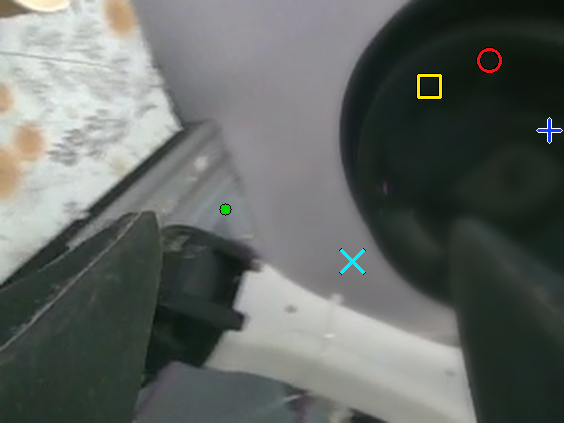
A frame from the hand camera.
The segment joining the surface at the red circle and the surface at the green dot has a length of 66.4 cm.
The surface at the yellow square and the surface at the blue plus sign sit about 2.7 cm from each other.
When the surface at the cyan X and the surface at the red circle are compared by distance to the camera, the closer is the surface at the red circle.
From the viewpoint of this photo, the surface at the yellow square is 16.6 cm away.
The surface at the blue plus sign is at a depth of 15.8 cm.
